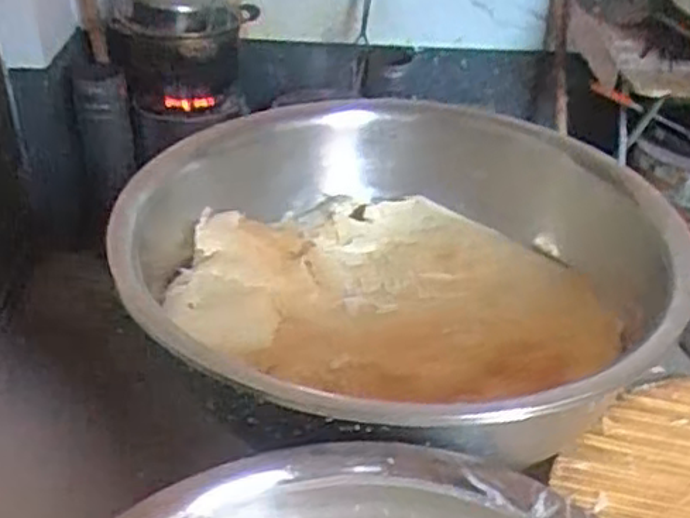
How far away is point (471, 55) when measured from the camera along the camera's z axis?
2.036 m

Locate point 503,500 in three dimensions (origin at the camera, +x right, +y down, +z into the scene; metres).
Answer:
(0.136, 0.208, 0.707)

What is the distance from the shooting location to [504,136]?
1.215 metres

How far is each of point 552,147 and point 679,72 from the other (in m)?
0.571

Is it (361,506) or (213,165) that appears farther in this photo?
(213,165)

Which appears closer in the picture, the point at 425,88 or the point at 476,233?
the point at 476,233

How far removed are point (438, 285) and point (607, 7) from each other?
1063 mm

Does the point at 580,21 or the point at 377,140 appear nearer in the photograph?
the point at 377,140

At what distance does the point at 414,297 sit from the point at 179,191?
0.344m

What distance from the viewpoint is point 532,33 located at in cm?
207.7

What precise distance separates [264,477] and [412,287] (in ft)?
1.531

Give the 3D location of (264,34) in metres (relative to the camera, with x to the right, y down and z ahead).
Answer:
(-0.197, -0.553, 2.061)

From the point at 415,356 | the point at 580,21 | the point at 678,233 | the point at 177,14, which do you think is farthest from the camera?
the point at 580,21

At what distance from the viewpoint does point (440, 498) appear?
28.94 inches

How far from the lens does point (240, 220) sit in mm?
1198

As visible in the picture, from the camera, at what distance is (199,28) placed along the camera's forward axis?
68.70 inches

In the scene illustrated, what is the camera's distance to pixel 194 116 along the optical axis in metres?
2.051

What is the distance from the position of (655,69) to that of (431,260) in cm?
73.0

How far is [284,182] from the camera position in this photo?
1.259m

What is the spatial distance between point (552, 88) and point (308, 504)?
157.5 cm

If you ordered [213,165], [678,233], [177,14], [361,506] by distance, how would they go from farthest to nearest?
[177,14] → [213,165] → [678,233] → [361,506]

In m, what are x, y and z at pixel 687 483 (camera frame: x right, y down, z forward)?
(0.393, 0.258, 0.925)

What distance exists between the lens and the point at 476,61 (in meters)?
2.065
